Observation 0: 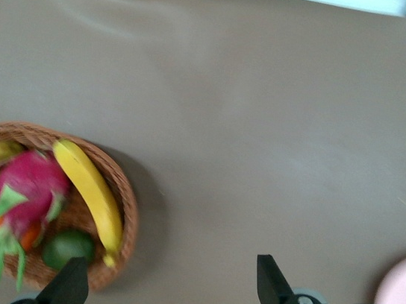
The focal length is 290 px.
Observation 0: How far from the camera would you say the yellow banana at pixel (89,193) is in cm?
around 42.7 centimetres
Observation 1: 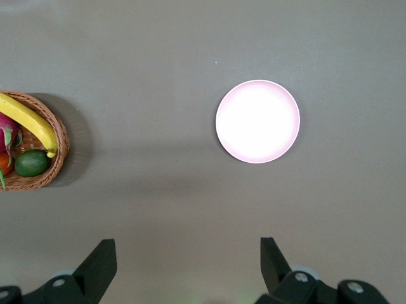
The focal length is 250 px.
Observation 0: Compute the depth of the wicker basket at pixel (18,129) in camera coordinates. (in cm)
around 45.7 centimetres
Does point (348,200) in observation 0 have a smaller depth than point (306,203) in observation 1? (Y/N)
Y
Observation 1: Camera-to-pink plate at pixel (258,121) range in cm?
around 58.9 centimetres
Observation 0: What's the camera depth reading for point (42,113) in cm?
around 51.9 centimetres
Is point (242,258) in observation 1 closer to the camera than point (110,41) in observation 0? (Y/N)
N
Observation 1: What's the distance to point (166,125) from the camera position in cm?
around 61.9 centimetres
